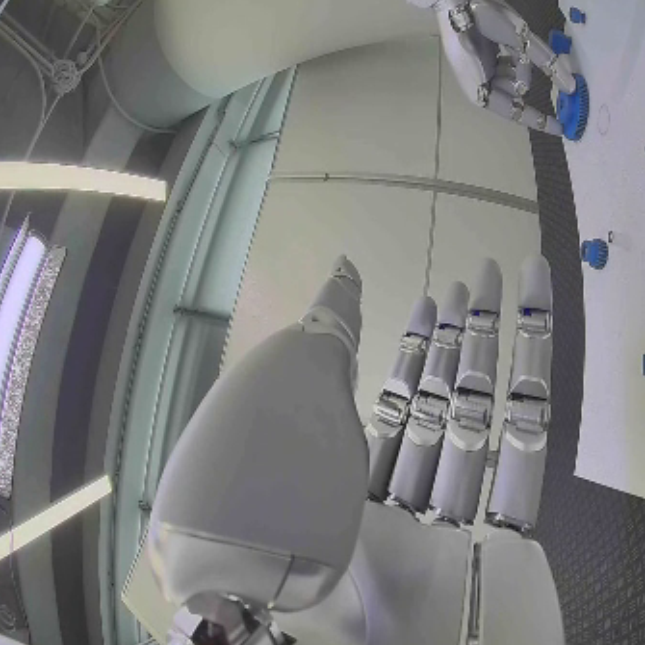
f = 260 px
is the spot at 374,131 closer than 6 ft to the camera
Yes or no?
Yes.

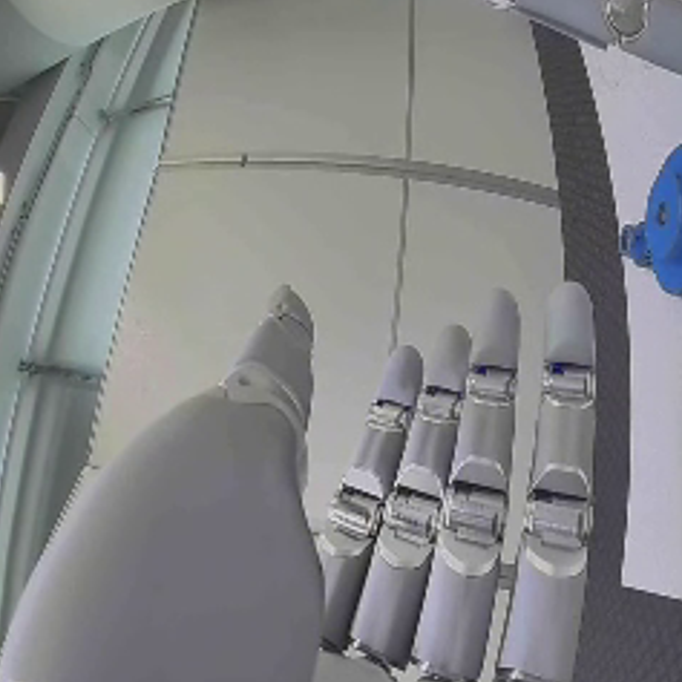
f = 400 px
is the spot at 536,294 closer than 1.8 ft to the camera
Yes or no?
No.

